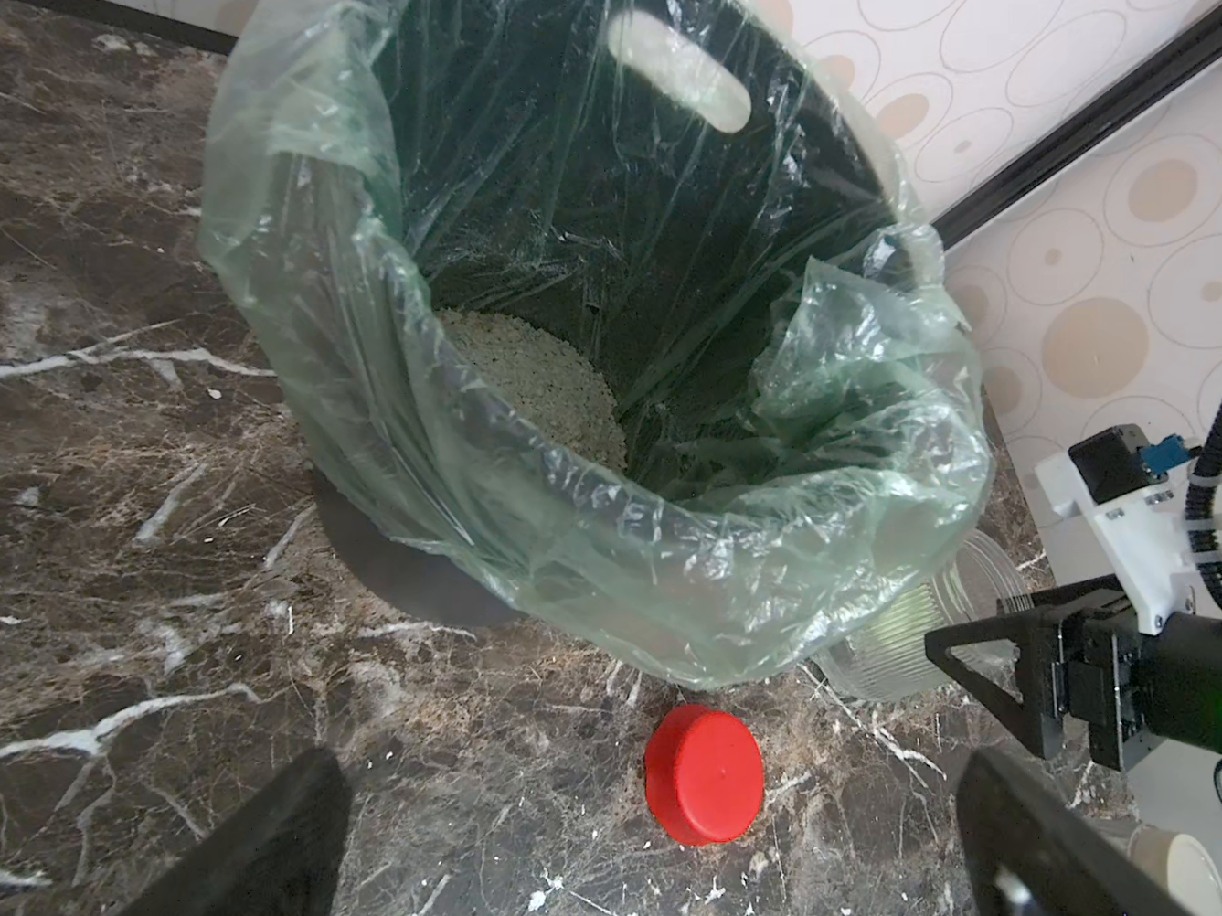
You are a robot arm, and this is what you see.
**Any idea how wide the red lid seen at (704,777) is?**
approximately 2.9in

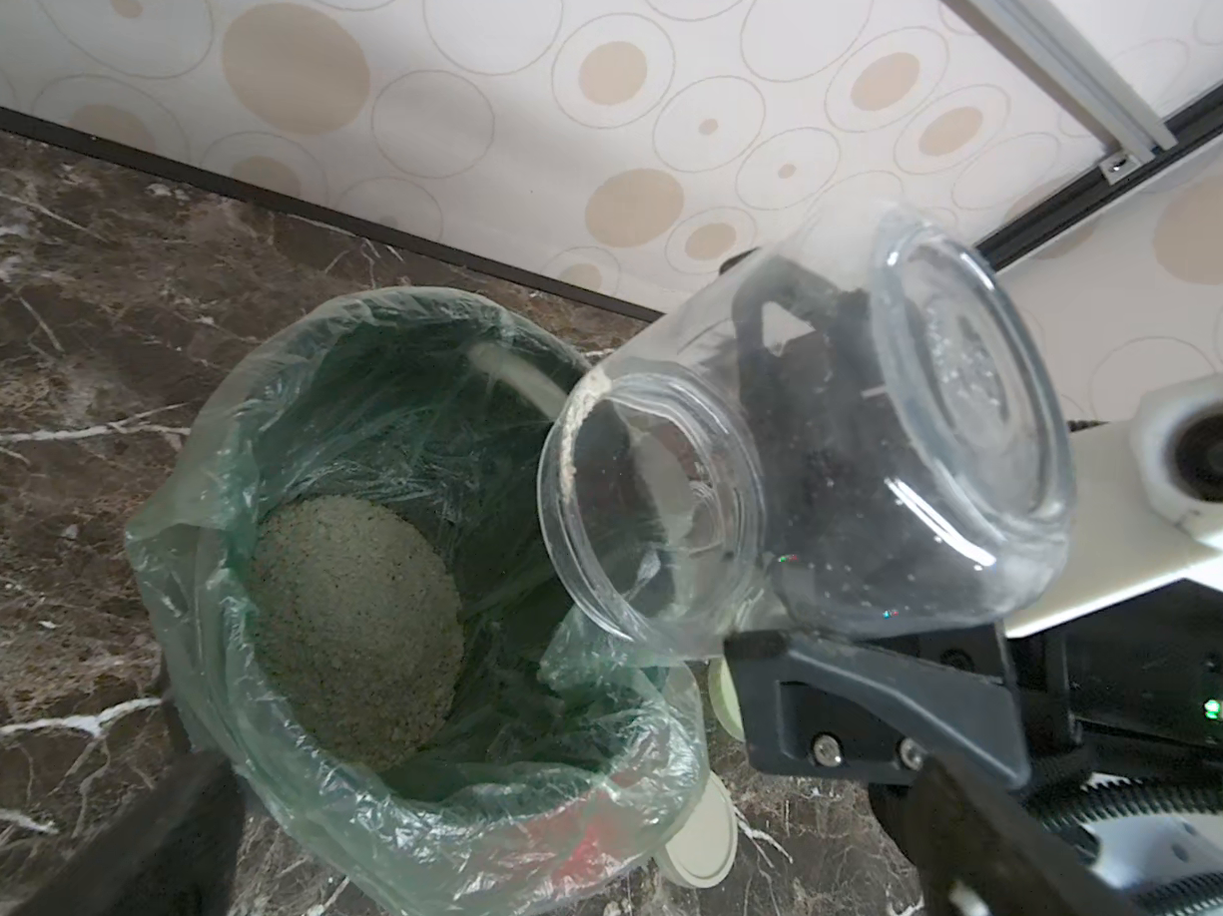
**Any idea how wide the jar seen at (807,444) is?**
approximately 2.9in

